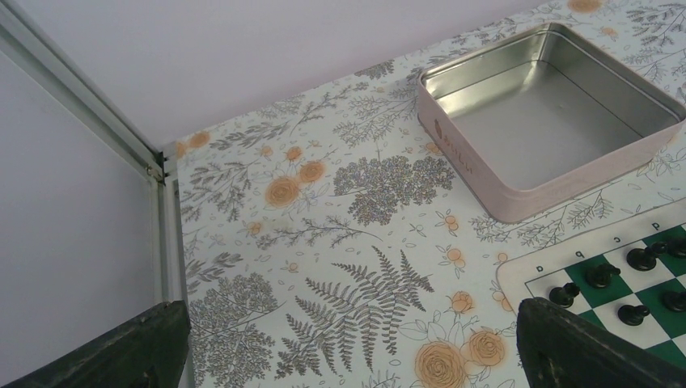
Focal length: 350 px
Is the pawn near (632, 314) or the metal tin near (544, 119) nearer my end effector?
A. the metal tin B. the pawn
B
Quick one: lateral offset from the jaws to the board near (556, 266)?
A. left by 18.2 centimeters B. right by 18.2 centimeters
B
Work out how far the board is from the camera's viewpoint.
A. 30.5 centimeters B. 60.6 centimeters C. 120.5 centimeters D. 239.5 centimeters
A
